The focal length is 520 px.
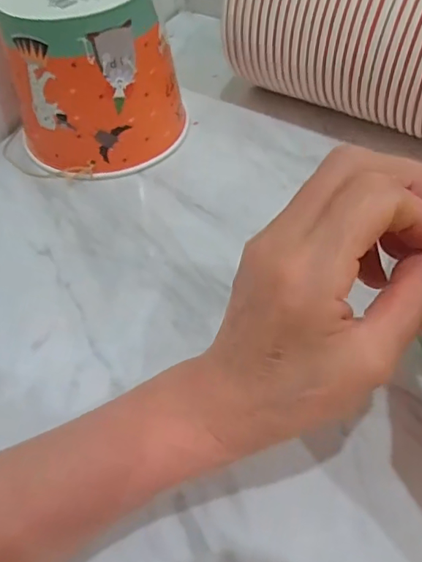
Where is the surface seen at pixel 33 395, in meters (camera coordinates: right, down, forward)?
(-0.115, 0.074, 0.335)

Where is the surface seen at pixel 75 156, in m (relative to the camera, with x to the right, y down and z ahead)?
(-0.118, -0.109, 0.444)

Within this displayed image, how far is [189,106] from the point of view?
518 mm

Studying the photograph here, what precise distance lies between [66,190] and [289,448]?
0.283 meters

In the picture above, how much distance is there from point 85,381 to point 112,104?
0.222m

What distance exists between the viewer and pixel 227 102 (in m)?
0.527

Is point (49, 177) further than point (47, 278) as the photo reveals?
Yes

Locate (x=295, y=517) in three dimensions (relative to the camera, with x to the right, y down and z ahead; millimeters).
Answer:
(45, 127, 284)

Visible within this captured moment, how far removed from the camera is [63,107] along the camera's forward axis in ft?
1.356

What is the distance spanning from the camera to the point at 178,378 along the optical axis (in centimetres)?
24.0

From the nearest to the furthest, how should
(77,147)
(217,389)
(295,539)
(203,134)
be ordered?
1. (217,389)
2. (295,539)
3. (77,147)
4. (203,134)

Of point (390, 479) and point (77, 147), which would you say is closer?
point (390, 479)

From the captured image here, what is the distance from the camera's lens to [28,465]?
233 millimetres

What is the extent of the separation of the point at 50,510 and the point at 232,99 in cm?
43.3

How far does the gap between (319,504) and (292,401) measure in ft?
0.367

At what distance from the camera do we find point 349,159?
0.207 m

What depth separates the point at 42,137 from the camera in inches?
17.80

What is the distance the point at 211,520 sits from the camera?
28.4 cm

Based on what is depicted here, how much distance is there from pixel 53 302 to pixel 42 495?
7.14 inches

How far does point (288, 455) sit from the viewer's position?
306mm

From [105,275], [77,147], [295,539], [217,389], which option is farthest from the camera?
[77,147]

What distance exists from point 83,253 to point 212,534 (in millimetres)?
223

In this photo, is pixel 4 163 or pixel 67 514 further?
pixel 4 163
